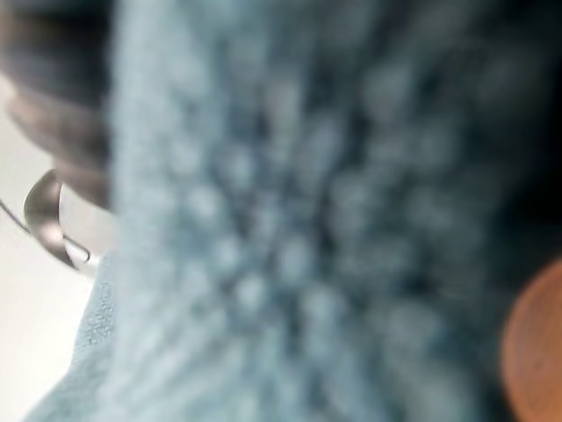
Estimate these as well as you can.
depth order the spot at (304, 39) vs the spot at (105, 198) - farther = spot at (105, 198)
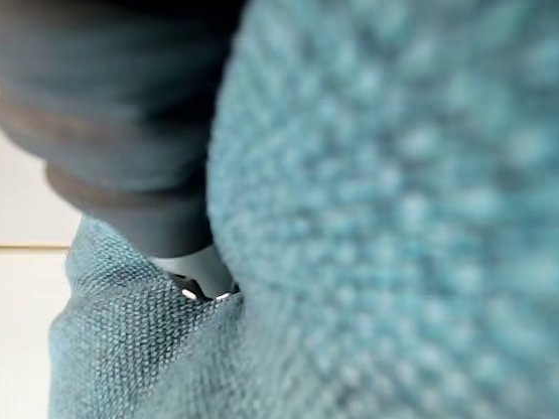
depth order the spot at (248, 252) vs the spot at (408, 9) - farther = spot at (248, 252)
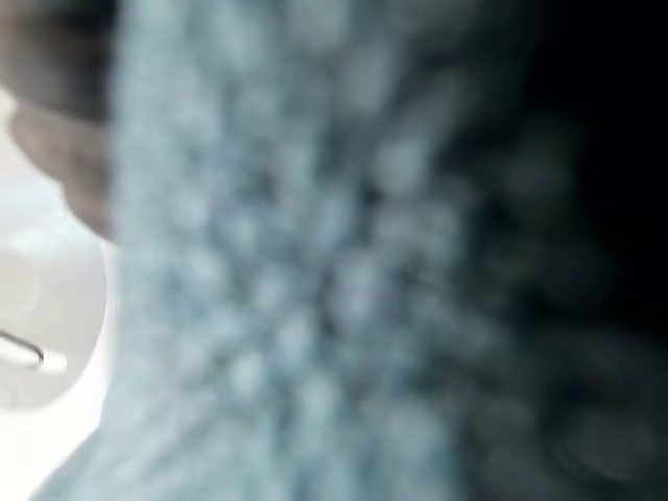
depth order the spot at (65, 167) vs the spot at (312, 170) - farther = spot at (65, 167)
